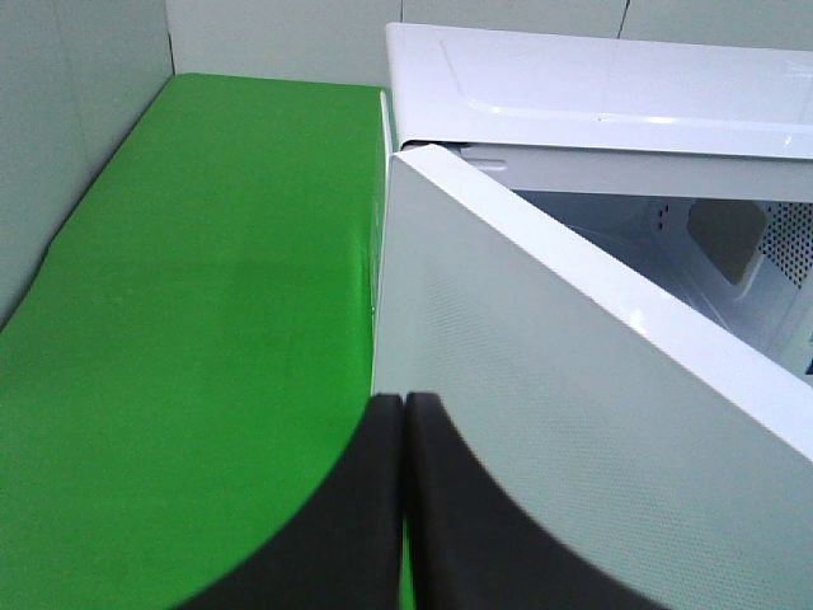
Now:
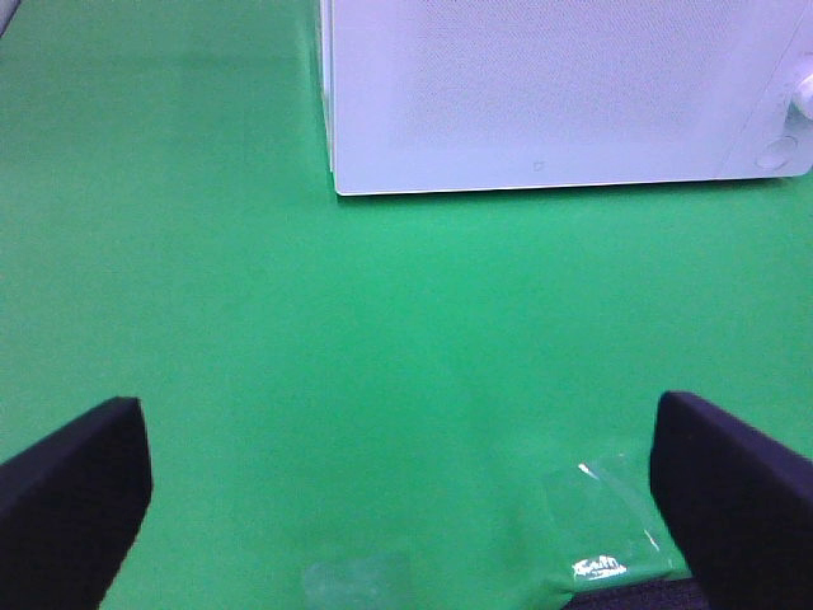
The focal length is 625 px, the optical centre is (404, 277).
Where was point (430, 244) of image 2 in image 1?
hidden
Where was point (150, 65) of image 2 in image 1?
[199, 274]
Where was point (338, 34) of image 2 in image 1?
[401, 311]
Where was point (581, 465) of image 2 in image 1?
out of view
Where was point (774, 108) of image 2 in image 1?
out of view
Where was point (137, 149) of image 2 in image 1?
[170, 377]
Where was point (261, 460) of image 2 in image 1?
out of view
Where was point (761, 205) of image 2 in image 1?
out of view
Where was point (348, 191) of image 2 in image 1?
hidden
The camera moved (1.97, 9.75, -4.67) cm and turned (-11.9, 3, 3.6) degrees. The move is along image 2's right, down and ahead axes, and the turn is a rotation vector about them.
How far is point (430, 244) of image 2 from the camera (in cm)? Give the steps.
In image 1: hidden, so can't triangulate
Depth ≈ 48.2 cm
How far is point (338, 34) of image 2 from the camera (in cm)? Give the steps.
In image 1: (401, 311)
Lens distortion: small
With the camera's turn undone = (401, 311) rotated by (11.9, -3, -3.6) degrees = (366, 182)
Shift in y = 182 - 34 = 148 px
Pixels from centre = 182 - 277 = -95 px
Depth = (focal length · move down - pixels from centre · move ahead) / shift = (625 · 9.75 - (-95) · (-4.67)) / 148 = (6093.75 - 443.65) / 148 = 5650.1 / 148 = 38.2 cm
